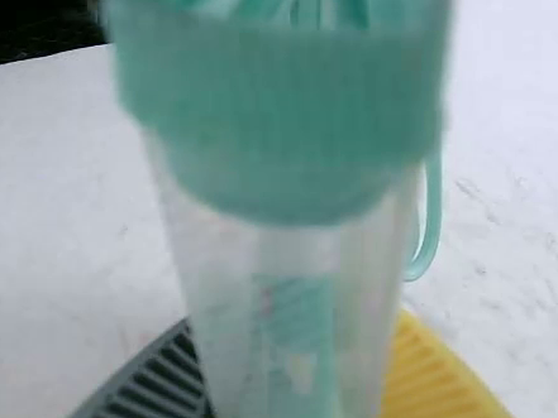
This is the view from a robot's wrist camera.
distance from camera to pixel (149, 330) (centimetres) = 27.7
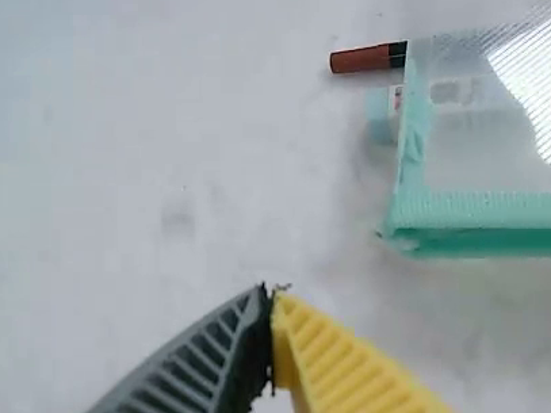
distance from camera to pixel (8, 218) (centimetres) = 30.0
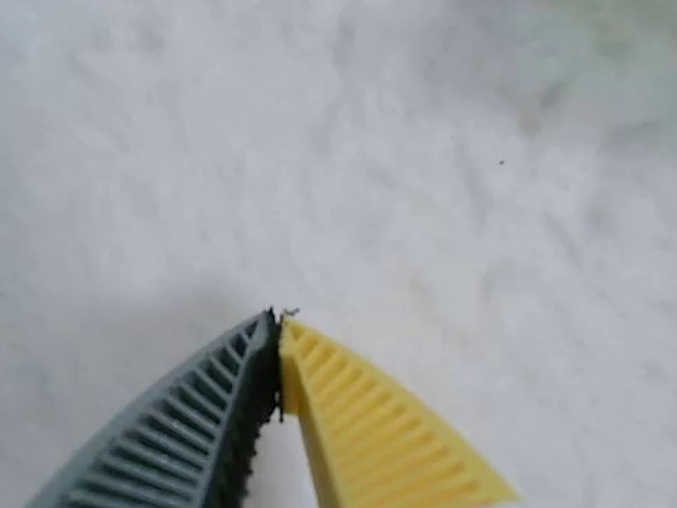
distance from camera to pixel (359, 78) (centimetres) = 15.3
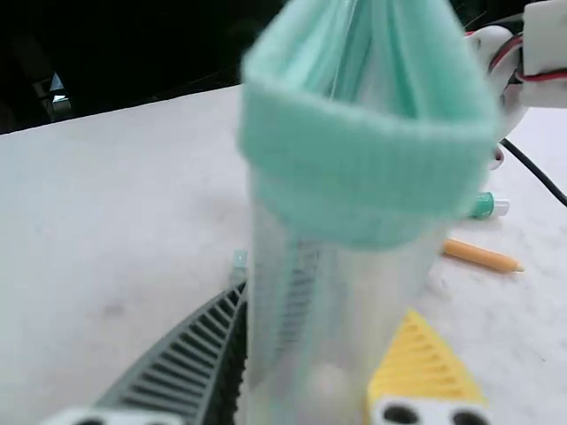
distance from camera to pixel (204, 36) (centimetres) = 66.3
